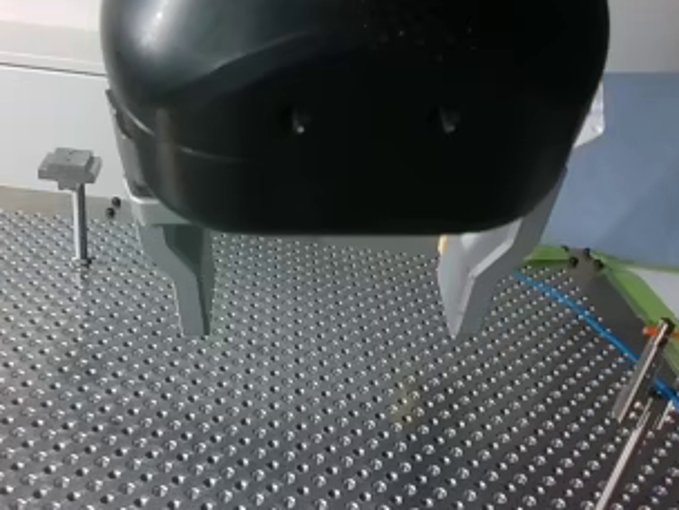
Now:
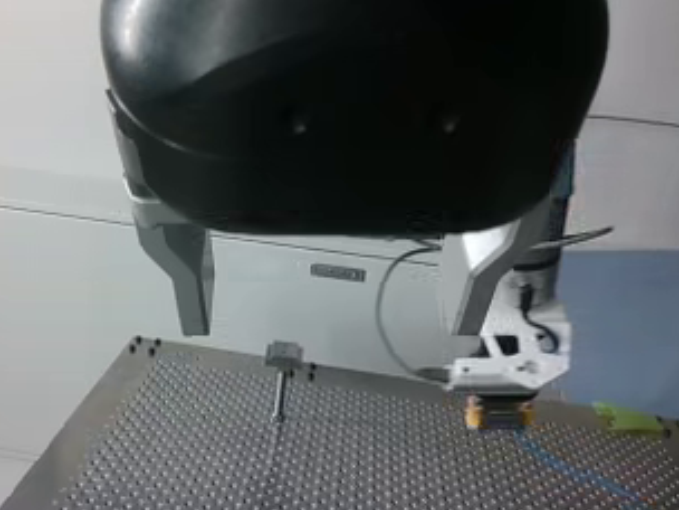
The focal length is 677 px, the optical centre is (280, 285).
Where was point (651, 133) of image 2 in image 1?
out of view
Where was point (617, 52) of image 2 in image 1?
out of view
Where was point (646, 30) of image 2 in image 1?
out of view
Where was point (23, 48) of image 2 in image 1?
out of view
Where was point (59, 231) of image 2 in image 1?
out of view
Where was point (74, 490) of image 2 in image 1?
out of view
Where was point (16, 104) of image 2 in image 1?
out of view
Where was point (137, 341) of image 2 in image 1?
out of view
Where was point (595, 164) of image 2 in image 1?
out of view
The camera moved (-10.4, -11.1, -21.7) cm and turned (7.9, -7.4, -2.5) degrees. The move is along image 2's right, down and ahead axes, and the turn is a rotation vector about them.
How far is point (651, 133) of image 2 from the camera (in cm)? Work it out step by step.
Match in image 1: out of view, so can't triangulate
Depth by eye ≈ 151.4 cm
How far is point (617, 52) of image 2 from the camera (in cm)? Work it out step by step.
Match in image 1: out of view, so can't triangulate
Depth by eye ≈ 146.4 cm
